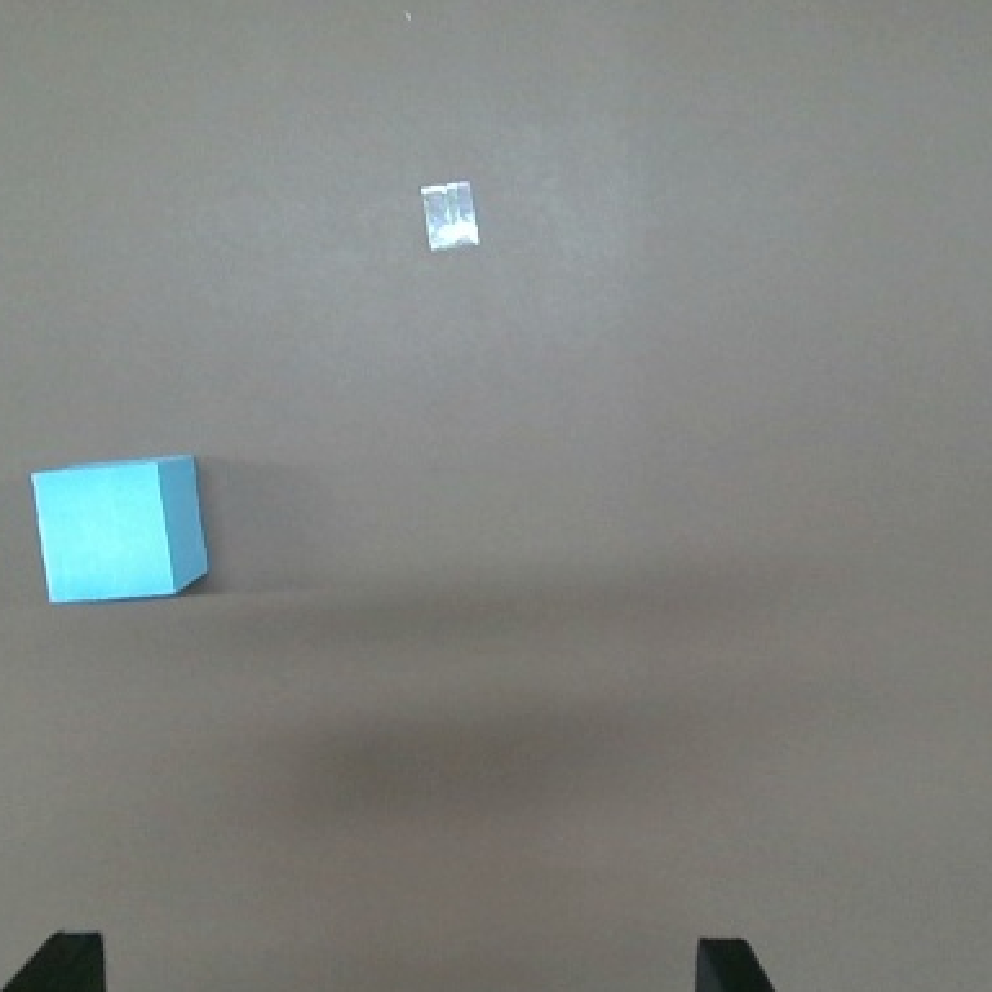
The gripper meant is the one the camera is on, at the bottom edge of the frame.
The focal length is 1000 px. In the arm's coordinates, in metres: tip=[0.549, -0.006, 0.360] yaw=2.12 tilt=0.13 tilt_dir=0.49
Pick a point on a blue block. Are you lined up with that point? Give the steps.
Blue block: at (117, 517)
Spot straight below the gripper: (453, 549)
Error right in the picture ≈ -0.153 m
Error up in the picture ≈ 0.029 m
Picture right, in the arm's axes = (cos(yaw), sin(yaw)) = (cos(2.12), sin(2.12)) = (-0.522, 0.853)
Picture up, in the arm's axes = (-sin(yaw), cos(yaw)) = (-0.853, -0.522)
Move = error right · picture right + error up · picture up = -0.153 · (-0.522, 0.853) + 0.029 · (-0.853, -0.522) = (0.055, -0.146) m
Target = tip + move = (0.549, -0.006) + (0.055, -0.146) = (0.604, -0.152) m
Distance to move = √(0.055² + (-0.146)²) = 0.156 m
Lined up (within 0.02 m)? 0.156 ≥ 0.02, so no
